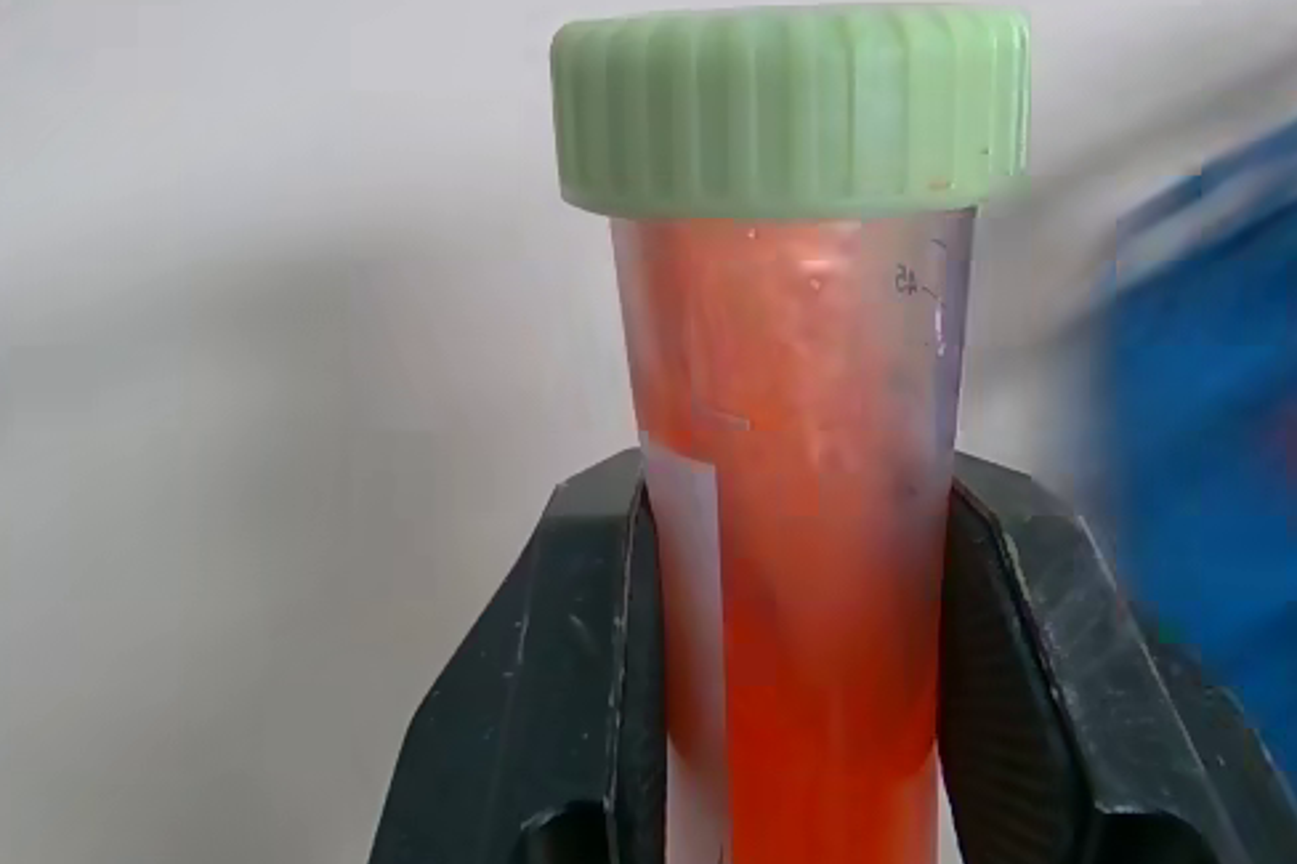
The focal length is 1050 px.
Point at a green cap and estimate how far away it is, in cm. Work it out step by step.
Location: (764, 110)
Endpoints: (556, 111), (1027, 111)
Span in the image = 1027 − 556 = 471 px
Physical span ≈ 3.2 cm
Distance = focal length × physical span ÷ span in the image = 1050 × 3.2 ÷ 471 = 7.1 cm
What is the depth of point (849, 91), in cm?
6.5
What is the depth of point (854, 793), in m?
0.08
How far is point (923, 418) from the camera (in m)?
0.08
